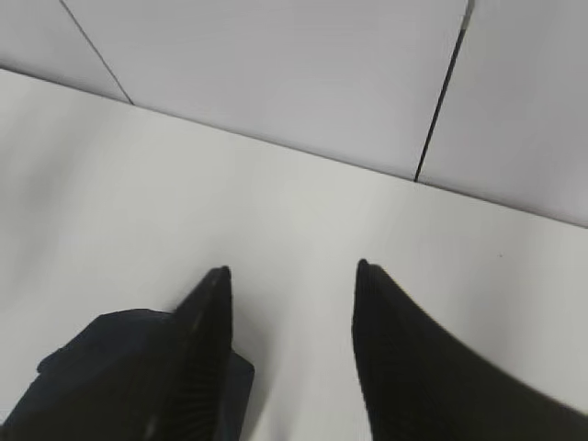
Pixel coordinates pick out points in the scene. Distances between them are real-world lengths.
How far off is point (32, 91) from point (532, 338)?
0.740 meters

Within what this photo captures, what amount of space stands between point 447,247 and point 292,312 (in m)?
0.190

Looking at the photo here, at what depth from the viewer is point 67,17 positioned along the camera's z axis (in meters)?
0.506

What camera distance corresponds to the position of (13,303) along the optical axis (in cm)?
54.8

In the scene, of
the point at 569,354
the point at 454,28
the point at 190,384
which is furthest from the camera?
the point at 569,354

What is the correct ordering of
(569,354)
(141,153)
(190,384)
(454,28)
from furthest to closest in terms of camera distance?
(141,153)
(569,354)
(454,28)
(190,384)

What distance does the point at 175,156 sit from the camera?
60.5 cm

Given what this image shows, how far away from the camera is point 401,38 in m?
0.350

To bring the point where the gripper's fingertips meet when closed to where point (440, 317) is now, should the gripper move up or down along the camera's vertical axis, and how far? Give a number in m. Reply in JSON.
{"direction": "down", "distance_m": 0.096}

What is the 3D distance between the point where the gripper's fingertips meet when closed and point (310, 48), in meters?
0.322

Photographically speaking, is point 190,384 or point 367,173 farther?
point 367,173

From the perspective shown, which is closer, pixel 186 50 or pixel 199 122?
pixel 186 50

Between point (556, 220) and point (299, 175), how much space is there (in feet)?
0.980

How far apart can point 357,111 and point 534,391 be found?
1.356 feet

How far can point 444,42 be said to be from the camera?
339 millimetres

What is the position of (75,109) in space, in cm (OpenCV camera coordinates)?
(-31.9, -13.6, 65.8)

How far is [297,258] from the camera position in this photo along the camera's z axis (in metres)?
0.528

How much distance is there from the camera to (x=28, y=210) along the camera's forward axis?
1.961 ft

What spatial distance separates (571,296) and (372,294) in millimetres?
467

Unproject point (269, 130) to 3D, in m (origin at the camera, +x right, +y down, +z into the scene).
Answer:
(-0.034, -0.094, 0.571)

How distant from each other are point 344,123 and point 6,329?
1.511 ft

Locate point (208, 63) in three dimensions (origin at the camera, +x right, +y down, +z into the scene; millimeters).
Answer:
(-94, -150, 484)

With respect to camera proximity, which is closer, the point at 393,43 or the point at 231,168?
the point at 393,43

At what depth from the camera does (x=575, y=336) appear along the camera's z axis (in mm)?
459

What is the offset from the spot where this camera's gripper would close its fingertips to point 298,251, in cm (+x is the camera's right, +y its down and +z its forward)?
(0.4, 3.1, 41.0)

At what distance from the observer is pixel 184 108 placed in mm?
606

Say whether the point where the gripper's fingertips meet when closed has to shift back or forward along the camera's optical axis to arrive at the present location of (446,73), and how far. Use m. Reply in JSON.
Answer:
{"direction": "forward", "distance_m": 0.246}
